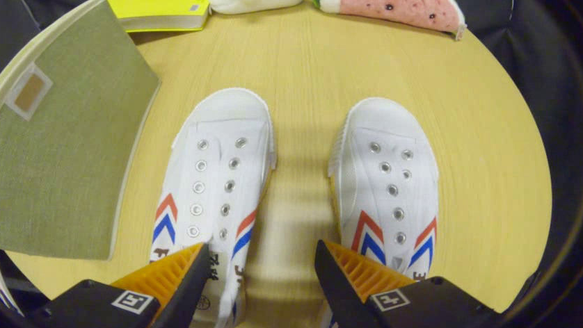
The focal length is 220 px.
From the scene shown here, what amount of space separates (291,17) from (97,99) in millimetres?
315

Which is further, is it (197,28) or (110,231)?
(197,28)

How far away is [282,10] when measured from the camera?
30.1 centimetres

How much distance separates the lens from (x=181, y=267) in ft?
0.328

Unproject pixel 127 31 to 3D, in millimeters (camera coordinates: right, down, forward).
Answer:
(-276, -266, 239)

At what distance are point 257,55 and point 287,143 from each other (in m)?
0.152

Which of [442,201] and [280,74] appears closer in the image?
[442,201]

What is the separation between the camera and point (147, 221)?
0.551ft

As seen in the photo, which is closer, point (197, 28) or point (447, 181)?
point (447, 181)

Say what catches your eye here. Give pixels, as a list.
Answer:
- closed green storage box (55,149)

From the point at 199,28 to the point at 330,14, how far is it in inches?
8.80

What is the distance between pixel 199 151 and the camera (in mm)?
158

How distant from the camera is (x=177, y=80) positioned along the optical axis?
0.782ft

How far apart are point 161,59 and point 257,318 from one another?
0.388 m

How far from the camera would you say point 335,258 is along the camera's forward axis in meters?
0.116

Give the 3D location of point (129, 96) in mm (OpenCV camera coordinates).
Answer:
(-168, -81, 180)

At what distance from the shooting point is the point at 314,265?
0.146m

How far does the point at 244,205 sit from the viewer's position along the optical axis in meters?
0.139
